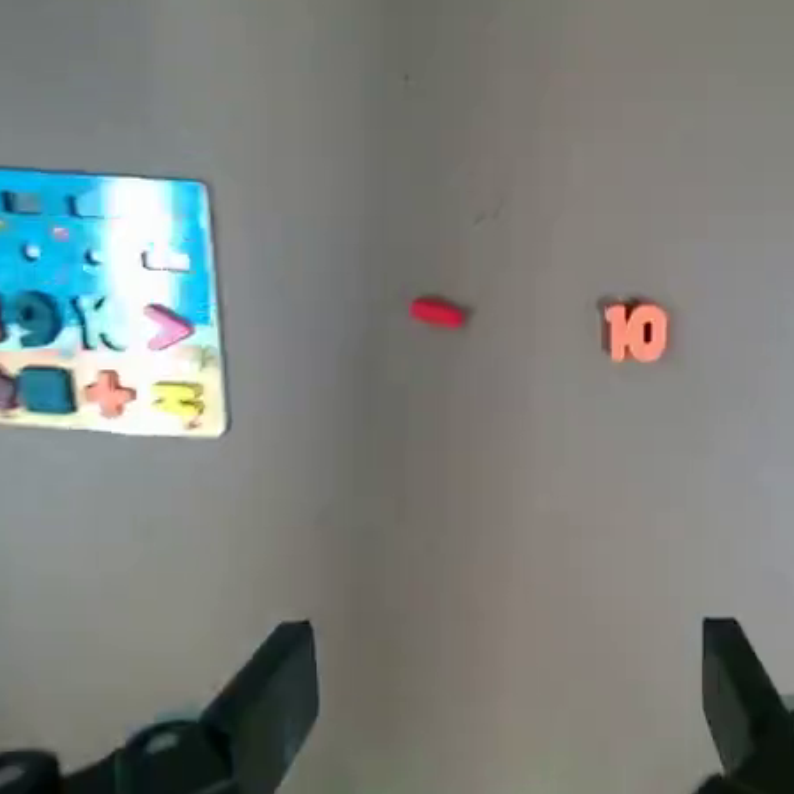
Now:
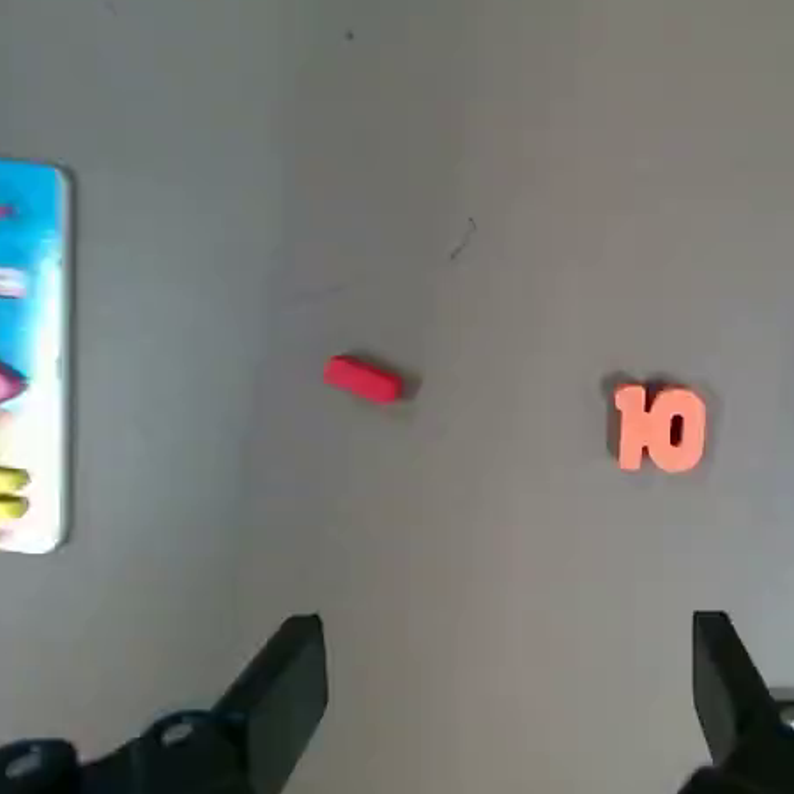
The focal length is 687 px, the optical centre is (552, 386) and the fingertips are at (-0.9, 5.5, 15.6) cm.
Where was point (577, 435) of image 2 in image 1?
[579, 342]
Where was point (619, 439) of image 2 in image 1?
[610, 341]
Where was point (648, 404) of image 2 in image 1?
[627, 316]
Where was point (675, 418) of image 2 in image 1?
[646, 324]
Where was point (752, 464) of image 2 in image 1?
[700, 351]
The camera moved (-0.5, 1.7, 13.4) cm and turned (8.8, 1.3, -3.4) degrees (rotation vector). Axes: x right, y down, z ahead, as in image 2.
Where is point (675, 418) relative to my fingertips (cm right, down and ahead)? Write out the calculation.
In image 1: (646, 324)
Lens distortion: small
With the camera's turn undone = (646, 324) rotated by (-8.8, -1.3, 3.4) degrees = (630, 435)
Shift in x = 630 - 675 = -45 px
Pixels from centre = 630 - 552 = 78 px
Depth = (focal length * move right - pixels from centre * move ahead) / shift = (687 * (-0.5) - 78 * 13.4) / (-45) = (-343.5 - 1045.2) / (-45) = -1388.7 / (-45) = 30.9 cm
Right of the camera = (x - centre x) * depth / focal length = (675 - 552) * 30.9 / 687 = 5.5 cm
Down from the camera = (y - centre y) * depth / focal length = (418 - 386) * 30.9 / 687 = 1.4 cm
Offset = (right, down, depth) - fingertips = (5.5, 1.4, 30.9) - (-0.9, 5.5, 15.6) = (6.4, -4.1, 15.3) cm
Is that point where the fingertips would close? no
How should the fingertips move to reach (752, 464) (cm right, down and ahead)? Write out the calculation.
In image 1: (700, 351)
Lens distortion: small
With the camera's turn undone = (700, 351) rotated by (-8.8, -1.3, 3.4) degrees = (683, 465)
Shift in x = 683 - 752 = -69 px
Pixels from centre = 683 - 552 = 131 px
Depth = (focal length * move right - pixels from centre * move ahead) / shift = (687 * (-0.5) - 131 * 13.4) / (-69) = (-343.5 - 1755.4) / (-69) = -2098.9 / (-69) = 30.4 cm
Right of the camera = (x - centre x) * depth / focal length = (752 - 552) * 30.4 / 687 = 8.9 cm
Down from the camera = (y - centre y) * depth / focal length = (464 - 386) * 30.4 / 687 = 3.5 cm
Offset = (right, down, depth) - fingertips = (8.9, 3.5, 30.4) - (-0.9, 5.5, 15.6) = (9.8, -2.0, 14.8) cm
Is that point where the fingertips would close? no
